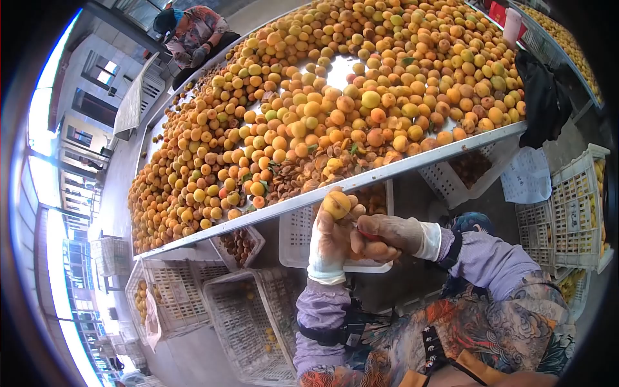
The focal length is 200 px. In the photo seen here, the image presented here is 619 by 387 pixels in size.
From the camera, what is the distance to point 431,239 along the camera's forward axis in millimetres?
282

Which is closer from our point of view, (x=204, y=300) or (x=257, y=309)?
(x=204, y=300)

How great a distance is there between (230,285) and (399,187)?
916mm

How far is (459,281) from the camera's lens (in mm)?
330

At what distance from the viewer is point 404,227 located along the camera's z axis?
28.6 cm

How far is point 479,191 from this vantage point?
45.7cm

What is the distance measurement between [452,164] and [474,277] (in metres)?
0.592

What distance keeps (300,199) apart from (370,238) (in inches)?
7.72

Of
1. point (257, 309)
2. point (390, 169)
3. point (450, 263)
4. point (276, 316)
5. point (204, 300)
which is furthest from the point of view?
point (257, 309)

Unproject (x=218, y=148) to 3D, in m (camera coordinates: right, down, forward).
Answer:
(-0.361, -0.178, 0.636)

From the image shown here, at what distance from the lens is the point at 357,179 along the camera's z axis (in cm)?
40.0

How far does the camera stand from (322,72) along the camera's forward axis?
548 mm

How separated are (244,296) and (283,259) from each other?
0.499 m

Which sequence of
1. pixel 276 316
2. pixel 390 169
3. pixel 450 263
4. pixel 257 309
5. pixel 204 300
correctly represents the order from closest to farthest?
1. pixel 450 263
2. pixel 390 169
3. pixel 276 316
4. pixel 204 300
5. pixel 257 309

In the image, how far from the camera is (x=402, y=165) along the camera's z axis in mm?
377

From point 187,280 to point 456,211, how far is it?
122.2cm

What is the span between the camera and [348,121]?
0.472 m

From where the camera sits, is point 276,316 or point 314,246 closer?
point 314,246

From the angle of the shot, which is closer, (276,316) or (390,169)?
(390,169)

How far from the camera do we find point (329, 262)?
0.318 meters

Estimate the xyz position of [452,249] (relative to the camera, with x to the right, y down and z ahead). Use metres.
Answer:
(0.224, 0.085, 0.267)

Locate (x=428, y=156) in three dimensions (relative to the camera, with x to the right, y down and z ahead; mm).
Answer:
(231, -87, 360)

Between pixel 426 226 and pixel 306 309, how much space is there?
0.255m
